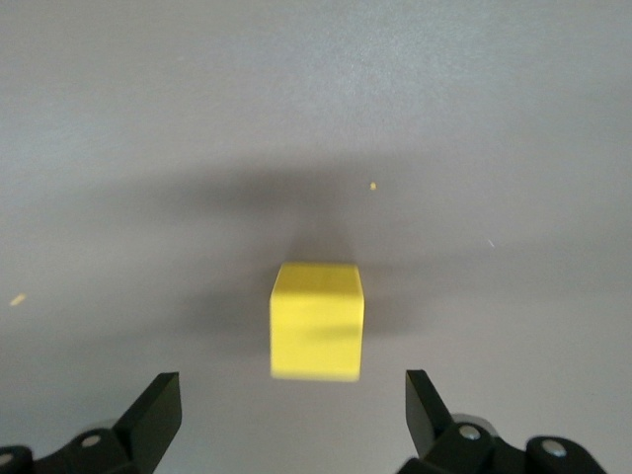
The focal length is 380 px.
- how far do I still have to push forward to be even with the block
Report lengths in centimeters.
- Approximately 4.1 centimeters.
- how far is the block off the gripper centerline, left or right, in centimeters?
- Right: 1.0 centimeters.
